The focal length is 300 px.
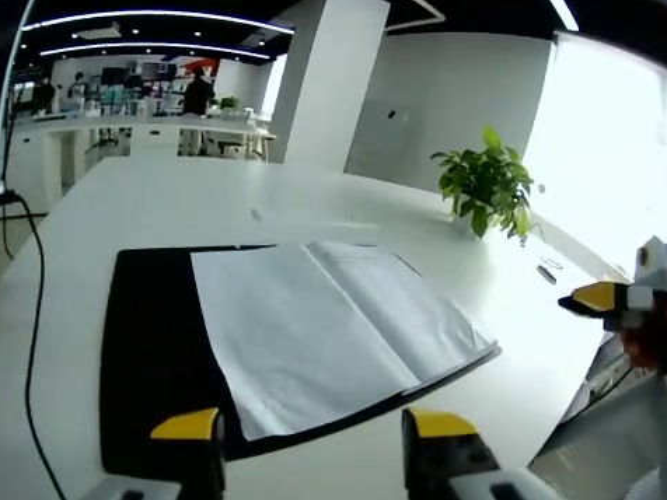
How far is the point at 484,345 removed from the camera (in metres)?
0.353

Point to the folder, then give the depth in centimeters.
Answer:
(310, 320), 32.7 centimeters

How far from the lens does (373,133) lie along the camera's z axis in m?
3.525

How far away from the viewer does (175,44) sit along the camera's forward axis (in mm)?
4647

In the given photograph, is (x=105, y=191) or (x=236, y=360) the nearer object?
(x=236, y=360)

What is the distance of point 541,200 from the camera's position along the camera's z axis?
2.064m

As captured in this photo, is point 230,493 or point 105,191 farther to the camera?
point 105,191

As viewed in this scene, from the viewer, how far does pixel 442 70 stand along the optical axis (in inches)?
111.88

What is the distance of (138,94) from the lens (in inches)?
140.60

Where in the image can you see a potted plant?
[489,186]

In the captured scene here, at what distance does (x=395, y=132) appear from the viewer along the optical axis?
10.615 feet

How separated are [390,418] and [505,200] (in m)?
0.780

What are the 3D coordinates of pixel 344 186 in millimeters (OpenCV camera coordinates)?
(39, -227, 1045)

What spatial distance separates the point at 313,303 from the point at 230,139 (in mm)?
4077

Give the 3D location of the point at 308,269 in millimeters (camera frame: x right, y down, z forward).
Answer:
(-35, 28, 421)

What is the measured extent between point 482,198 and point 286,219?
0.633m

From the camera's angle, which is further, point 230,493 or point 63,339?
point 63,339

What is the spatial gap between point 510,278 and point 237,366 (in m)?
0.735

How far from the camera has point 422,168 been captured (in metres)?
3.128
